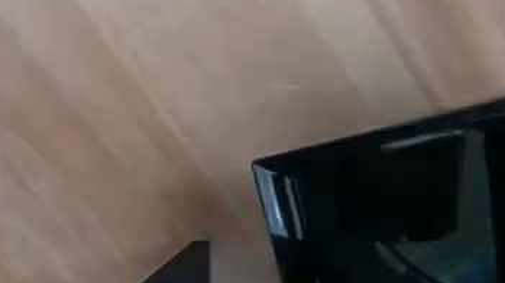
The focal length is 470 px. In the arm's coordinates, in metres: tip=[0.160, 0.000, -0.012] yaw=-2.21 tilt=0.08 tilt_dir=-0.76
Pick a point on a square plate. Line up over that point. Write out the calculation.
Square plate: at (436, 236)
Spot straight below the gripper: (269, 248)
Gap right in the image ≈ 0.040 m
Gap up in the image ≈ 0.003 m
Image right, in the arm's axes = (cos(yaw), sin(yaw)) = (cos(-2.21), sin(-2.21)) = (-0.597, -0.803)
Image up, in the arm's axes = (-sin(yaw), cos(yaw)) = (0.803, -0.597)
Move = gap right * image right + gap up * image up = 0.040 * (-0.597, -0.803) + 0.003 * (0.803, -0.597) = (-0.021, -0.034) m
Goal = tip + move = (0.160, 0.000) + (-0.021, -0.034) = (0.139, -0.034) m
Length of the move = sqrt((-0.021)^2 + (-0.034)^2) = 0.040 m
Lined up to begin with (within 0.02 m)? 0.040 >= 0.02, so no
